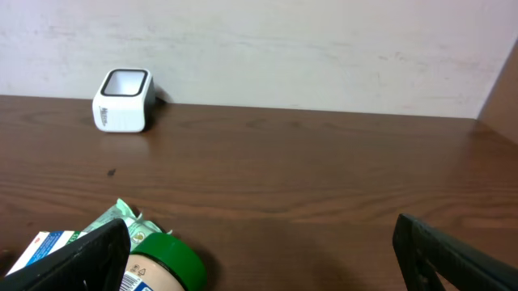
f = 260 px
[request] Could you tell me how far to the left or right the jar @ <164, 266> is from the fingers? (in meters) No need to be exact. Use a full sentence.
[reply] The lateral shift required before the jaws line up with the jar @ <164, 266> is 0.07 meters left.
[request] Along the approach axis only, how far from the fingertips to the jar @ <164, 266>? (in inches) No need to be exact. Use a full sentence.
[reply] The forward distance from the fingertips along the gripper's axis to the jar @ <164, 266> is 3 inches.
